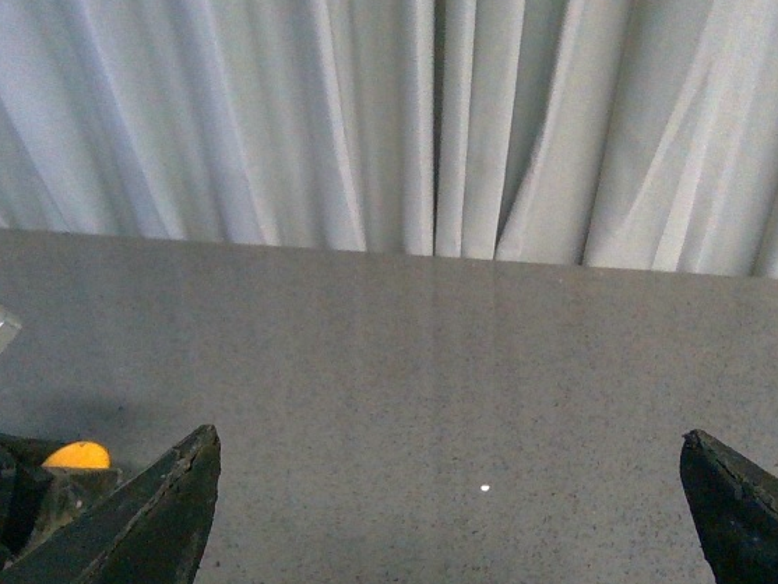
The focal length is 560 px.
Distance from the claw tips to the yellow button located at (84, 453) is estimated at 30.6 centimeters.
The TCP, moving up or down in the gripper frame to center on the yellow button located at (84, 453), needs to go 16.2 centimeters down.
